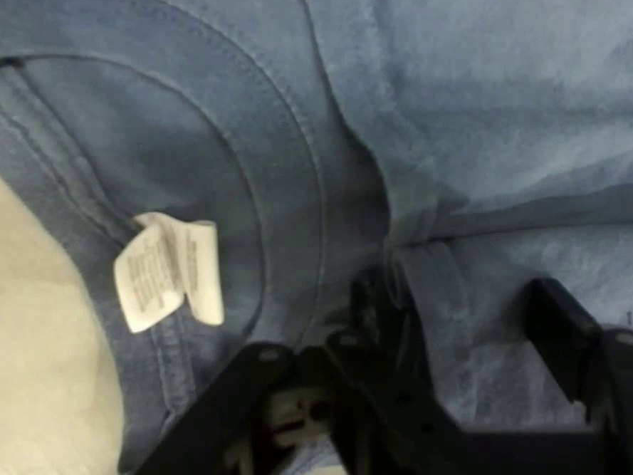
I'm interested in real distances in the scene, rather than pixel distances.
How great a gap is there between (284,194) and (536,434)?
0.328ft

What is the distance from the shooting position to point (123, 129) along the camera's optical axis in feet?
0.484

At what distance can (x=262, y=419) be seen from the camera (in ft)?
0.336

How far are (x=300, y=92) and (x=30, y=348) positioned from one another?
0.119 m

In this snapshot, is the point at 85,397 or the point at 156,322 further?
the point at 85,397

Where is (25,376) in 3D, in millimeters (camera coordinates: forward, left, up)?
(180, 96, -46)

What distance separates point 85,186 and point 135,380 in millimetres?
69

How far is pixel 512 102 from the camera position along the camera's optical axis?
16.1 centimetres

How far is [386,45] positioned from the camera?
14.9 cm

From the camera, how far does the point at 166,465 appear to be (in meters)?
0.088

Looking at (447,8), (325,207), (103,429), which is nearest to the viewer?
(447,8)

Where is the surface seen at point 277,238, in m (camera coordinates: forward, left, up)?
(0.170, 0.012, 0.000)

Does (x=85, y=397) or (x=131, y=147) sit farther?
(x=85, y=397)

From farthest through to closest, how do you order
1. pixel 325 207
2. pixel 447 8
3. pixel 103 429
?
1. pixel 103 429
2. pixel 325 207
3. pixel 447 8

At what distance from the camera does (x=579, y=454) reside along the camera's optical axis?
0.284 feet

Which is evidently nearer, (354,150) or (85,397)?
(354,150)

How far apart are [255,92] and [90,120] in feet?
0.146

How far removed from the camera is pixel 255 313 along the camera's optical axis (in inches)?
7.10

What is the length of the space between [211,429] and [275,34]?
0.103 metres

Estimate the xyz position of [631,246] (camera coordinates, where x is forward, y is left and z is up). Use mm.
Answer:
(166, -105, -3)

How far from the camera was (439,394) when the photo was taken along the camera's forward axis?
148mm

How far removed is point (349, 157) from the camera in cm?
16.2

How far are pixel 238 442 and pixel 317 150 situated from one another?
0.093m
